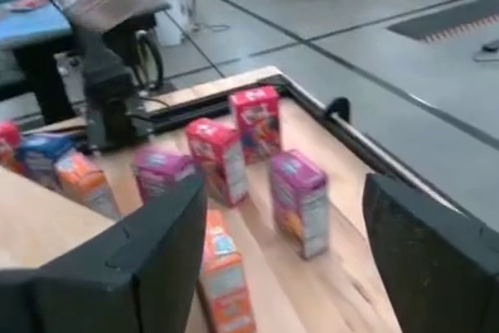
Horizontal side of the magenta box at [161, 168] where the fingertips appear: right
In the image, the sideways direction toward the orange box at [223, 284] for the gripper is left.
